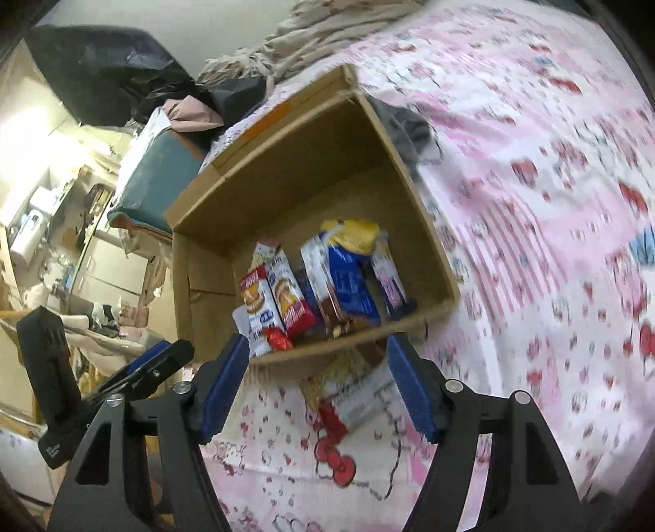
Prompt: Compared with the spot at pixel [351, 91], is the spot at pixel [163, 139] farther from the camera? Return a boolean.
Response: true

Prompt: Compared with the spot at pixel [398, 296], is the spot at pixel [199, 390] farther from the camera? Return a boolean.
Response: false

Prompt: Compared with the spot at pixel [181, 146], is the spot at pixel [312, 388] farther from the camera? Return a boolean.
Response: false

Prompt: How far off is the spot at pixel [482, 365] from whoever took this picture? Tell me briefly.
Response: It's roughly 6.4 inches from the lens.

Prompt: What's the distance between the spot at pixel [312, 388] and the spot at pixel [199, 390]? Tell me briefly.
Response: Somewhere around 7.8 inches.

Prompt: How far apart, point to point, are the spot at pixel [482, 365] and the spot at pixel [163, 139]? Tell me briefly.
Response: Best guess: 39.0 inches.

